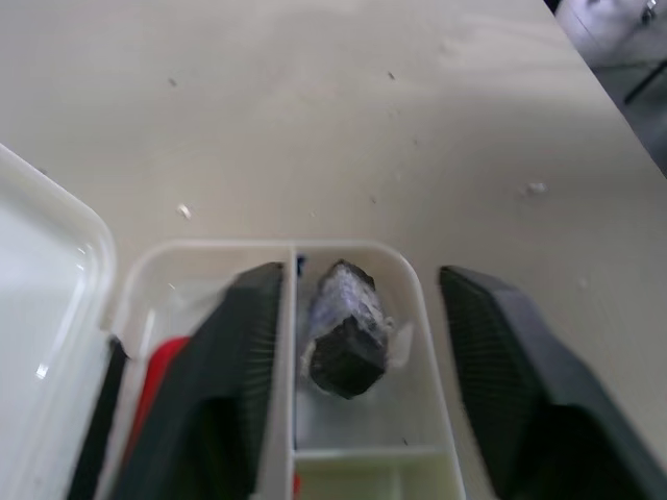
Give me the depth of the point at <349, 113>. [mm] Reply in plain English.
The point at <349, 113> lies at roughly 190 millimetres from the camera.

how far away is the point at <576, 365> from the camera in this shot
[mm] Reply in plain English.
The point at <576, 365> has a depth from the camera of 65 millimetres.

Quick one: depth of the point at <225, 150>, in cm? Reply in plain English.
The depth of the point at <225, 150> is 16.9 centimetres.

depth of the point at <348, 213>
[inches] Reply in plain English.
The range from the camera to the point at <348, 213> is 6.0 inches.

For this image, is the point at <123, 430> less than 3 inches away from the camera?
No

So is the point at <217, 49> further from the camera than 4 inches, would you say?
Yes

